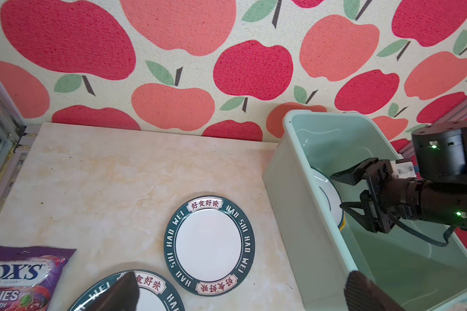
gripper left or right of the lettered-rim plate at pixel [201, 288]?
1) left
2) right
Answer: 2)
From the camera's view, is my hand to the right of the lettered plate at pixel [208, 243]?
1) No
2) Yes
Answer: 2)
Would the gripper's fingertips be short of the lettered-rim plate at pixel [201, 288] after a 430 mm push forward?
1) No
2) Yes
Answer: 1)
